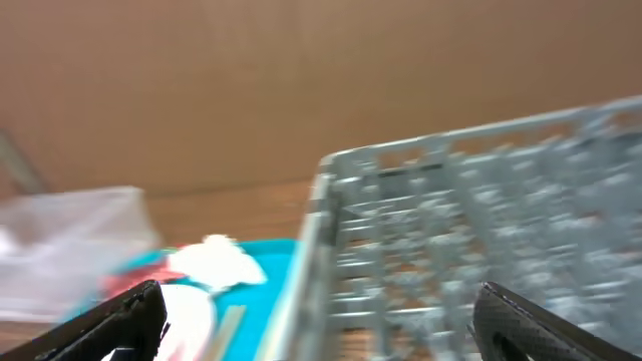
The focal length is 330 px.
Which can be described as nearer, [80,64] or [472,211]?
[472,211]

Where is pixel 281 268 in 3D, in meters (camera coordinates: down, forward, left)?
(0.116, 0.421, 0.048)

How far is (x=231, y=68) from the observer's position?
59.9cm

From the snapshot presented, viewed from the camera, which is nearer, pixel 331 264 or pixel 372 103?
pixel 331 264

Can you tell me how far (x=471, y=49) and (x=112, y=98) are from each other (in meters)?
0.699

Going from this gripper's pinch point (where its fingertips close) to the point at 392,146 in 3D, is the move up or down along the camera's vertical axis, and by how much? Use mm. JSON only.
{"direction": "up", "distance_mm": 79}

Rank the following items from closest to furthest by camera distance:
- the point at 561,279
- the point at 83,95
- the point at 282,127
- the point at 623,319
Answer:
the point at 623,319
the point at 561,279
the point at 282,127
the point at 83,95

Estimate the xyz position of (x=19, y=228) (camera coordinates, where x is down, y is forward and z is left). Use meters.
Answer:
(0.093, 0.612, 0.568)

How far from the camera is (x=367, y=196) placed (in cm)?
46.3

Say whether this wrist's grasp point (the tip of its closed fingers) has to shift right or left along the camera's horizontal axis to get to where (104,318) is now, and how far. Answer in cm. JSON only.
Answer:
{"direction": "left", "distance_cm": 4.6}

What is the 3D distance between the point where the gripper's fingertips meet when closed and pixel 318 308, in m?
0.182

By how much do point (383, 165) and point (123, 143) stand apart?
1.973ft

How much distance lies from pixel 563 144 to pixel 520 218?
0.137m

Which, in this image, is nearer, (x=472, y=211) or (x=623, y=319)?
(x=623, y=319)

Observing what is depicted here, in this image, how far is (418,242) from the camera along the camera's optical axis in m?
0.381

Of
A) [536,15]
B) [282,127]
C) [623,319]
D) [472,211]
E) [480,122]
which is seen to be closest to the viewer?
[623,319]

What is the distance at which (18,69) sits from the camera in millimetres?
700

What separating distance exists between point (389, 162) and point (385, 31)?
0.224m

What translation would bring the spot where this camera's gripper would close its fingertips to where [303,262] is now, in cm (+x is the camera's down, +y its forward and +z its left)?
(3.2, 16.6, 1.2)

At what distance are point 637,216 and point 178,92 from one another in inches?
27.41

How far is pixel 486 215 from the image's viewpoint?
36.4cm

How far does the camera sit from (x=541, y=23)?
1.547ft

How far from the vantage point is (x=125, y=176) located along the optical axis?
0.775 m

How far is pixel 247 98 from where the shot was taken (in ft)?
2.031

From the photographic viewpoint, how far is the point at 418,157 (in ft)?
1.455

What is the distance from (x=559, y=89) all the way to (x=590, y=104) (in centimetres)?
5.5

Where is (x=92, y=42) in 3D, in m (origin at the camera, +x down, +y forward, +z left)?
(-0.269, 0.634, 0.444)
